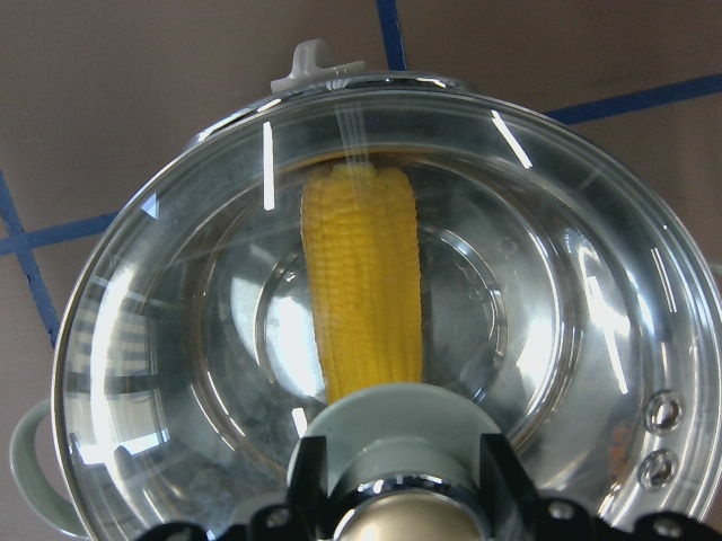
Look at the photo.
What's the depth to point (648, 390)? Looks like 8.2 in.
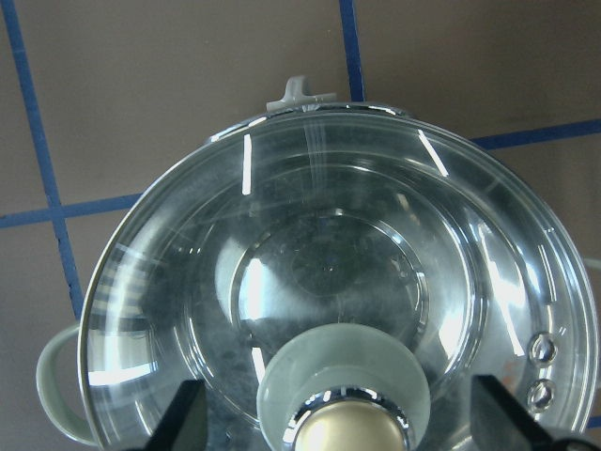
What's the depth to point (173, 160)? Looks like 13.0 in.
